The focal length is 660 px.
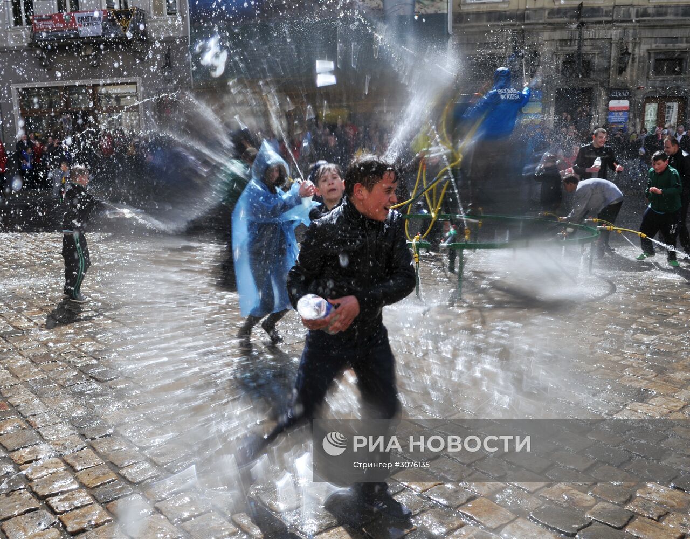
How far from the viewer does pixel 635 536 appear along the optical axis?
9.77ft

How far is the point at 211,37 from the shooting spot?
25922mm

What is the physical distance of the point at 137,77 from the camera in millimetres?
26438

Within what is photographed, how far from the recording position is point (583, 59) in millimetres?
26266

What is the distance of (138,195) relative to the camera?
17328 millimetres

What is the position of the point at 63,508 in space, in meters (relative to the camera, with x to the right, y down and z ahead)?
(-1.39, 1.18, 3.26)

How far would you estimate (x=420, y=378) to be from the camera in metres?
4.91

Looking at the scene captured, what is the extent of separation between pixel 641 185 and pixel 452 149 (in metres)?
10.2

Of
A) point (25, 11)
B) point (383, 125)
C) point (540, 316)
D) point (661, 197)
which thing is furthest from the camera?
point (25, 11)

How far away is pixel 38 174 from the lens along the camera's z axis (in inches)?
851

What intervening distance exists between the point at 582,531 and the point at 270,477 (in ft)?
5.14

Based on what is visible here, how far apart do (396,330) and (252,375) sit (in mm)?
1701

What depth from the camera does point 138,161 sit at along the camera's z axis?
18781 millimetres

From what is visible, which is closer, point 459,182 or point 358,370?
point 358,370

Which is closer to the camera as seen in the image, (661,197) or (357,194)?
(357,194)

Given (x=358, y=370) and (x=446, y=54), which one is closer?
(x=358, y=370)

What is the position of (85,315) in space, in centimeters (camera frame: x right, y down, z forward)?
(-267, 47, 680)

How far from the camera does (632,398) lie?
4.52 metres

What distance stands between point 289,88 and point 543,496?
23817mm

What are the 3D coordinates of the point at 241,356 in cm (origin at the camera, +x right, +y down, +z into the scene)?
(-86, 72, 547)

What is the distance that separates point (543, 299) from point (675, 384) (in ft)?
8.04

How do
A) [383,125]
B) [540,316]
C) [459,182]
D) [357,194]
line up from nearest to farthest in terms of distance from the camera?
[357,194], [540,316], [459,182], [383,125]

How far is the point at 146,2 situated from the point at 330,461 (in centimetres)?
2642
